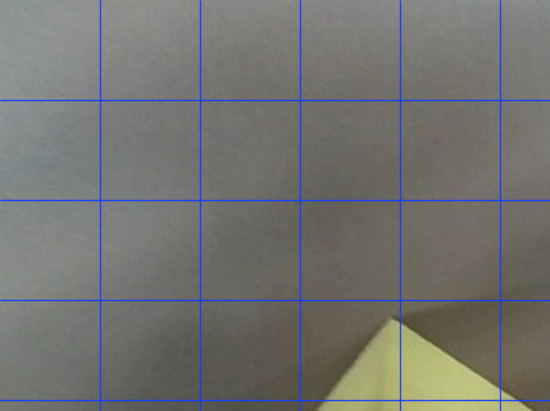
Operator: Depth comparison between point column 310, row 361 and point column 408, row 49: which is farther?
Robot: point column 310, row 361
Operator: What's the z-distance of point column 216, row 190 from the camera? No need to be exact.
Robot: 23 cm
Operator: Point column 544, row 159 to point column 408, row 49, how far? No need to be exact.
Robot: 5 cm
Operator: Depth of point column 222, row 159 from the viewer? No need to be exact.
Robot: 23 cm
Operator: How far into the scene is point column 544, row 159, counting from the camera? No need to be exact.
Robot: 21 cm
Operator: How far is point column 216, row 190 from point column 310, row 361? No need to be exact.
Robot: 6 cm
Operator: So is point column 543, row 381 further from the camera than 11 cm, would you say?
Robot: yes
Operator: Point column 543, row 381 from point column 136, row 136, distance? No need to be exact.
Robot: 14 cm
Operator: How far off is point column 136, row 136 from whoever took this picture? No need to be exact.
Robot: 23 cm
